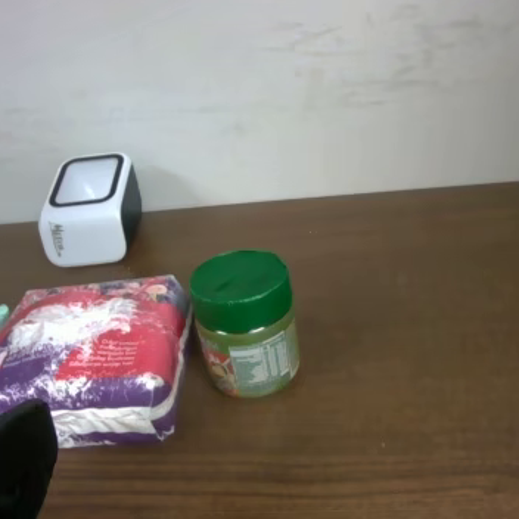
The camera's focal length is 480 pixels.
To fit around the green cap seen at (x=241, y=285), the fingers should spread 6.4 cm.
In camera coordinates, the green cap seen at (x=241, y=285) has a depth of 30.5 cm.
